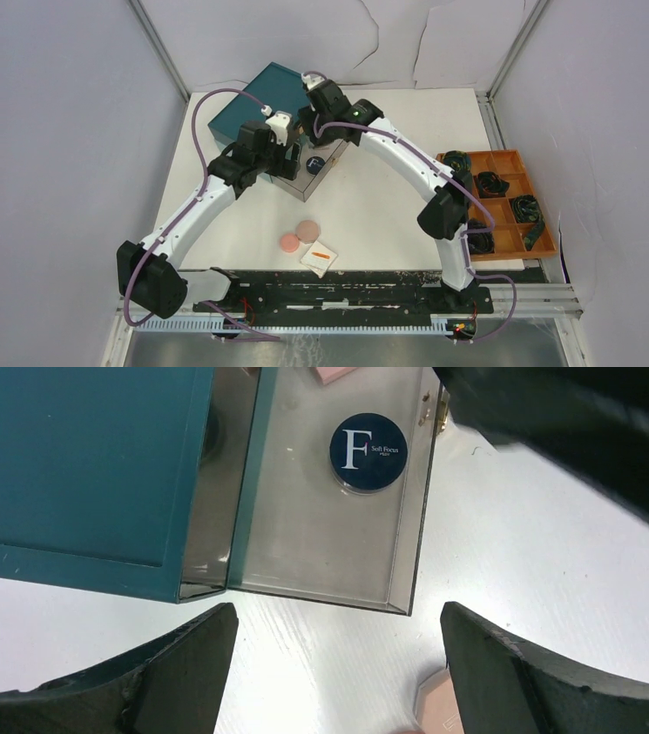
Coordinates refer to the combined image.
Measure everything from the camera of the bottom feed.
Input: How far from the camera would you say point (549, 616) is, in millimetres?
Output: around 325 mm
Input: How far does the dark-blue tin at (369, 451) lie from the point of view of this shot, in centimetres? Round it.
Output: around 30 cm
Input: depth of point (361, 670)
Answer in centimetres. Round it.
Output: around 33 cm
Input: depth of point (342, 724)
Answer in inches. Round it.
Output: around 13 in
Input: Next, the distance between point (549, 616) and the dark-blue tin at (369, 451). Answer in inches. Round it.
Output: around 9 in
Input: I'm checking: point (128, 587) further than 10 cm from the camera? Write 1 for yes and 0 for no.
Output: 1
